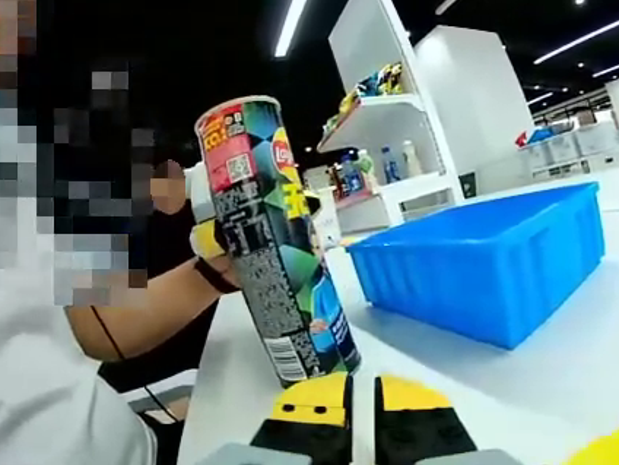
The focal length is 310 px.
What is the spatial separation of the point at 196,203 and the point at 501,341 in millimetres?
301

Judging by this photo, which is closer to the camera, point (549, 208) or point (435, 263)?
point (549, 208)

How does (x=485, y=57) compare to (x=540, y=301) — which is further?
(x=485, y=57)

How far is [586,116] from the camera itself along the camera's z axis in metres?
4.215

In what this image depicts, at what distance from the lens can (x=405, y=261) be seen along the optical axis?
0.231 meters

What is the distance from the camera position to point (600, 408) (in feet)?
0.222

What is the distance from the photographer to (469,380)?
142 millimetres

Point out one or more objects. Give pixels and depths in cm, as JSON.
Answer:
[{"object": "can", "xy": [270, 240], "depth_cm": 19.0}, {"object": "box", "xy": [494, 258], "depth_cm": 13.9}]

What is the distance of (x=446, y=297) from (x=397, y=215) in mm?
975

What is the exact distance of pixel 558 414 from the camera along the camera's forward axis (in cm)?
8.2

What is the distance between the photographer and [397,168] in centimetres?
144.0

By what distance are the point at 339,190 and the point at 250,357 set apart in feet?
4.488

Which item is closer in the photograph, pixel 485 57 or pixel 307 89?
pixel 485 57

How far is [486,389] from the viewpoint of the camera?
127mm

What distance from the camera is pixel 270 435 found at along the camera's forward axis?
0.067 metres

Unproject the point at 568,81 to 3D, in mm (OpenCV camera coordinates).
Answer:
(5141, -3193, 4075)

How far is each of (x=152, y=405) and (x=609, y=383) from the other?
1.917 feet

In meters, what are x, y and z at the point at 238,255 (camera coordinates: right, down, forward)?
(-0.046, 0.015, 0.197)
